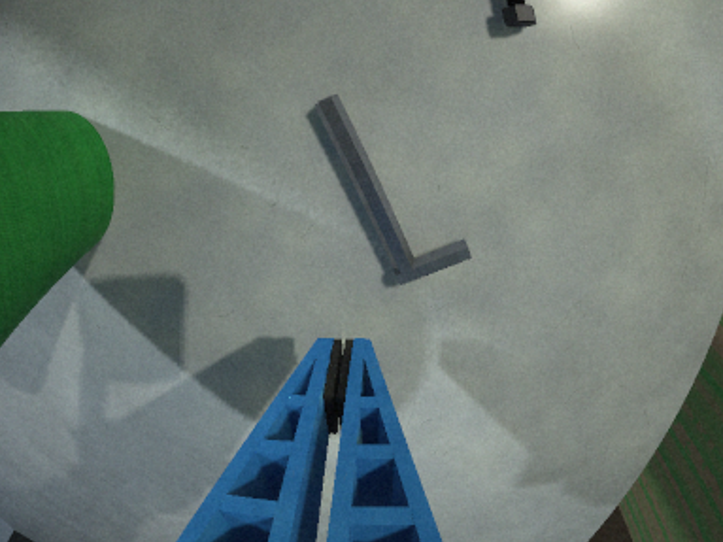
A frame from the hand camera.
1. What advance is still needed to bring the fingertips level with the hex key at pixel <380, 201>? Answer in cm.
Approx. 3.4 cm
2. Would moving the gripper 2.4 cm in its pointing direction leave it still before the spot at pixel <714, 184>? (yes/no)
Yes
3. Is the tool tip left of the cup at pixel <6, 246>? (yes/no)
No
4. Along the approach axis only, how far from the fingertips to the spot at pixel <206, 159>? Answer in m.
Approx. 0.040 m
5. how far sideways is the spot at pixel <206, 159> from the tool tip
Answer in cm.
5.0 cm left
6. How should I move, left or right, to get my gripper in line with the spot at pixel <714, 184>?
Right
